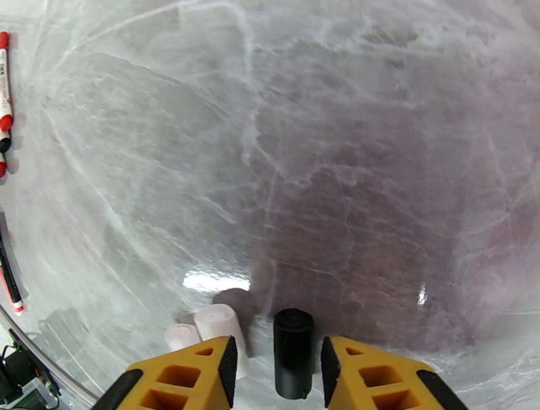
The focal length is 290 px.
After mirroring the image horizontally, which of the two has the larger x coordinate, the black cap @ (293,351) or the pinkish cap @ (179,336)?
Answer:
the pinkish cap
Which side, right or left, should the arm veer to avoid clipping the pinkish cap @ (179,336)?
Answer:
right
